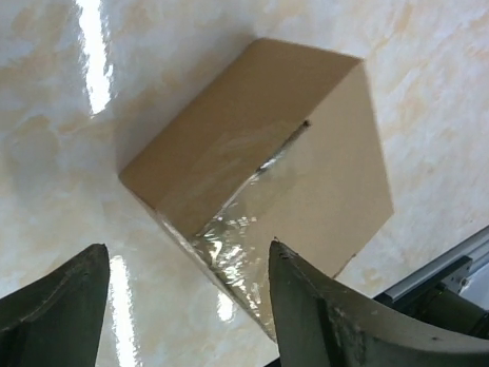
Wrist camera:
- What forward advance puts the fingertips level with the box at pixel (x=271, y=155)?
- 1.3 in ahead.
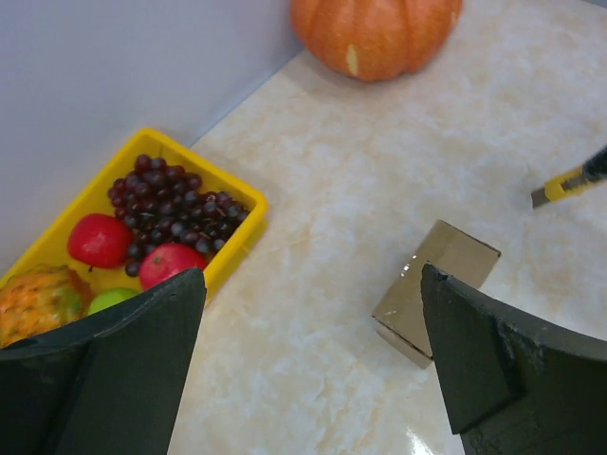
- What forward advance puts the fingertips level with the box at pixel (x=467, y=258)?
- 4.2 in ahead.
